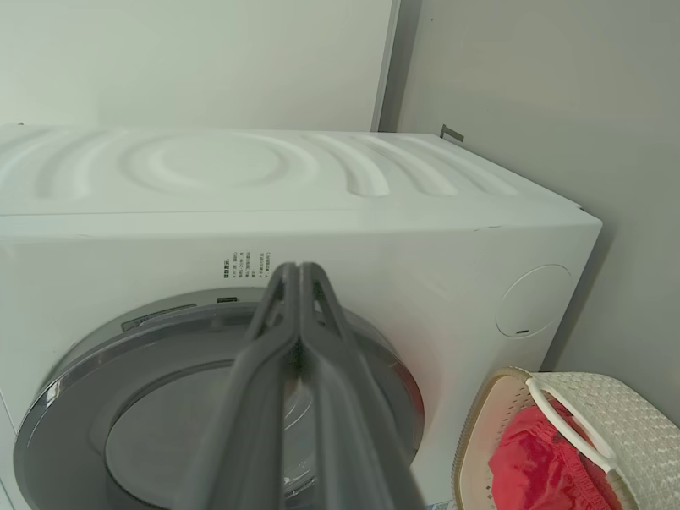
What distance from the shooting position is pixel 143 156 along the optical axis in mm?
574

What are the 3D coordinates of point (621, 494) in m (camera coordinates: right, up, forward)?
(0.249, -0.213, 0.384)

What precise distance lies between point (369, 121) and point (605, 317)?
2.191 ft

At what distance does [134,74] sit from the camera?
2.722 ft

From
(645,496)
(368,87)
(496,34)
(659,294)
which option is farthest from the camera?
(368,87)

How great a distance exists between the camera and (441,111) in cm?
93.6

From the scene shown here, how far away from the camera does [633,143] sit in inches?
20.46

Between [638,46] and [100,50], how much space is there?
2.912ft

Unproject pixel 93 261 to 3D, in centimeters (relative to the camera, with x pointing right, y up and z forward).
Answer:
(-23.5, -0.6, 36.8)

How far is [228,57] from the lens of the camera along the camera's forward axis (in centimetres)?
87.3

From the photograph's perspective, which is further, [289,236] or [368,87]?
[368,87]

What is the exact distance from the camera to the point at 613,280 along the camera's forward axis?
0.532 m

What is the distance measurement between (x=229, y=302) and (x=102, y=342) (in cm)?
13.5

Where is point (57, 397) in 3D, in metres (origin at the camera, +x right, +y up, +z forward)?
(-0.287, -0.146, 0.380)

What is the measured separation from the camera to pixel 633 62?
0.523 m

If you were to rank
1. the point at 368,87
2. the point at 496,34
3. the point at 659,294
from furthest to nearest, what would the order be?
the point at 368,87 > the point at 496,34 > the point at 659,294

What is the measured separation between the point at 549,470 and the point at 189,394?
1.358 feet

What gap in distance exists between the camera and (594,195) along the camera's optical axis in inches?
22.35

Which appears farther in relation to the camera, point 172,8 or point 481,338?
point 172,8

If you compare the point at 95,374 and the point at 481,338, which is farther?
the point at 481,338

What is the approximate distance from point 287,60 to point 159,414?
2.503ft

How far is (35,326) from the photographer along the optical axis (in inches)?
15.35

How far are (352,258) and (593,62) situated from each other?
0.425 meters
